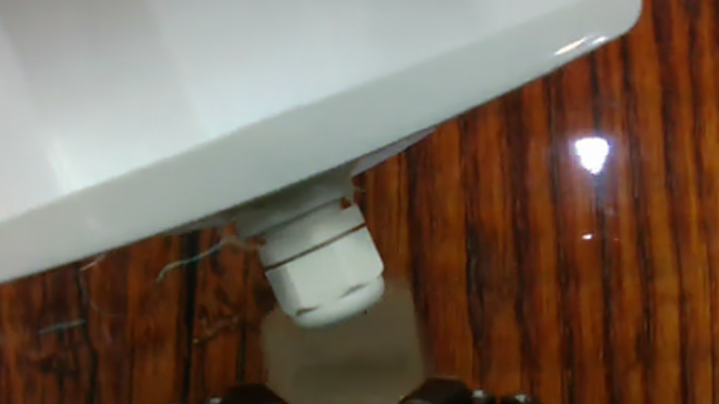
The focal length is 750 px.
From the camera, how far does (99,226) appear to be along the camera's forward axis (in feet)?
0.487

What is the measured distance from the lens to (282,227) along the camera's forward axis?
172 millimetres

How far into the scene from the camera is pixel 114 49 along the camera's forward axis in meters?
0.231

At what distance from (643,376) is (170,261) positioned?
22.1cm

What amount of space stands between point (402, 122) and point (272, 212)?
38mm

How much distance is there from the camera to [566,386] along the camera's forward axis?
1.143 feet

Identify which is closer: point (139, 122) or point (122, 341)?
point (139, 122)

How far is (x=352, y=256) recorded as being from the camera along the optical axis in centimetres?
17.5

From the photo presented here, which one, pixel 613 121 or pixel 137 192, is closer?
pixel 137 192

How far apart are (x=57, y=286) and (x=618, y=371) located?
10.05 inches

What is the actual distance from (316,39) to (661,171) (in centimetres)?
19.3

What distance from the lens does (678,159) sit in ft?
1.137

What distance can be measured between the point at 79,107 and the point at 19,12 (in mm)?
32

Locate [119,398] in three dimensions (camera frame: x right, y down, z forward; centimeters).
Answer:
(-10.7, 8.7, 33.8)

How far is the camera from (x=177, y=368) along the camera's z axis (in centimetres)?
33.9

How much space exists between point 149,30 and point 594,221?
0.216 m

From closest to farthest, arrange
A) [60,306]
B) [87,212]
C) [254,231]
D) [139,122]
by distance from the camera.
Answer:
1. [87,212]
2. [254,231]
3. [139,122]
4. [60,306]

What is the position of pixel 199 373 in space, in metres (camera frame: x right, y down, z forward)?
(-0.072, 0.076, 0.339)

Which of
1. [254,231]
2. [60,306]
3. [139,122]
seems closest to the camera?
[254,231]

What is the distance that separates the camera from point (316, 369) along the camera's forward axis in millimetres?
342

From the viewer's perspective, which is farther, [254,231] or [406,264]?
[406,264]

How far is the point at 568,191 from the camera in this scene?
1.130ft

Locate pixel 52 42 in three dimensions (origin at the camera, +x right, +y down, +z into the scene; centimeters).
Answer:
(-9.2, -4.8, 22.7)
